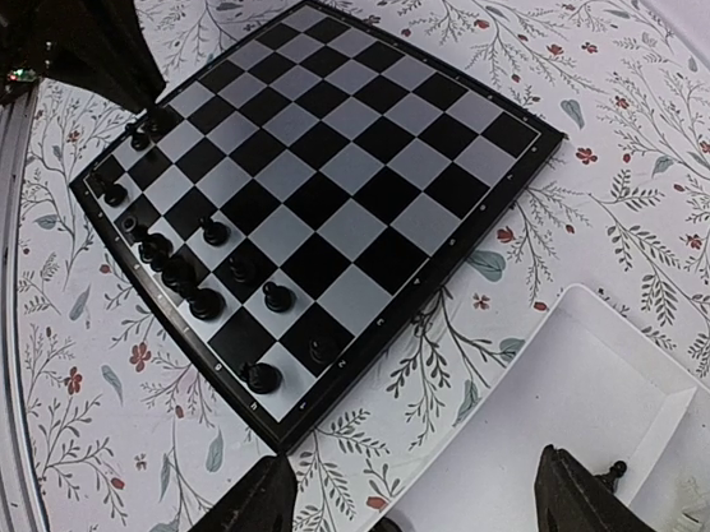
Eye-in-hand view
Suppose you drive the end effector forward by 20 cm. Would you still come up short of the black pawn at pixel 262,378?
nope
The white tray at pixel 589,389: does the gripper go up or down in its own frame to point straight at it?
down
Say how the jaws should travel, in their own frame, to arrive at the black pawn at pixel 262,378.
left: 7.9 cm / down: 6.7 cm / forward: 10.9 cm
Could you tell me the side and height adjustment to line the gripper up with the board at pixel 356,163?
left: 3.4 cm / up: 2.0 cm
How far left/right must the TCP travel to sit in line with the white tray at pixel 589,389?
right: 10.8 cm
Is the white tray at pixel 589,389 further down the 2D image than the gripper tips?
nope
